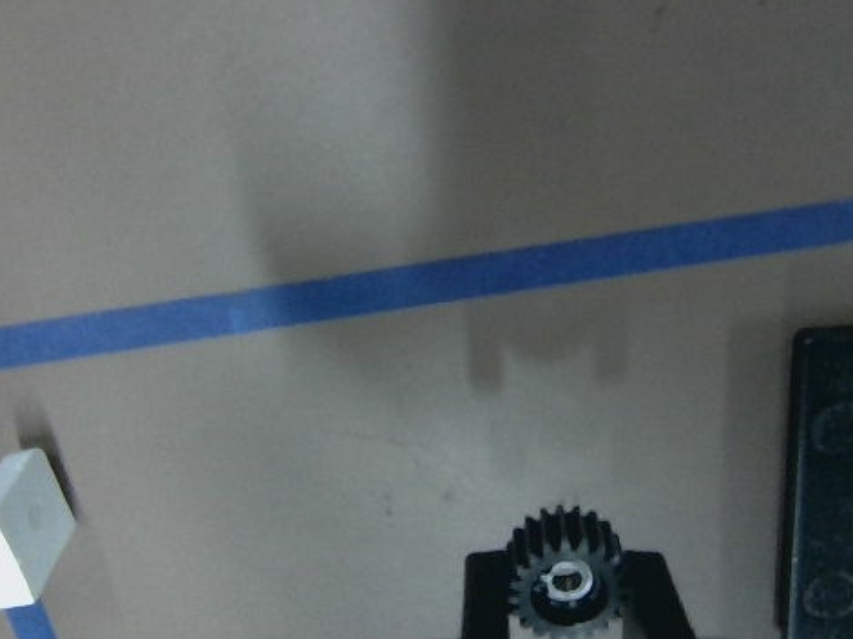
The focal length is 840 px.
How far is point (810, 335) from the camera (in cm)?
18.4
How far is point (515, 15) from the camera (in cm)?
16.7
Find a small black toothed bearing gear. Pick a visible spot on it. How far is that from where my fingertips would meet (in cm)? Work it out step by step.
Where the fingertips would meet: at (564, 605), depth ≈ 16.0 cm
Small black toothed bearing gear: at (564, 554), depth ≈ 14.7 cm
Ahead = object depth - fingertip depth = 14.7 - 16.0 = -1.3 cm
Right of the fingertips ≈ -0.1 cm
Down from the fingertips ≈ -1.3 cm
Straight-line distance = sqrt(ahead^2 + right^2 + down^2) = sqrt((-1.3)^2 + (-0.1)^2 + (-1.3)^2) = 1.8 cm
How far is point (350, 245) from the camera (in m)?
0.181
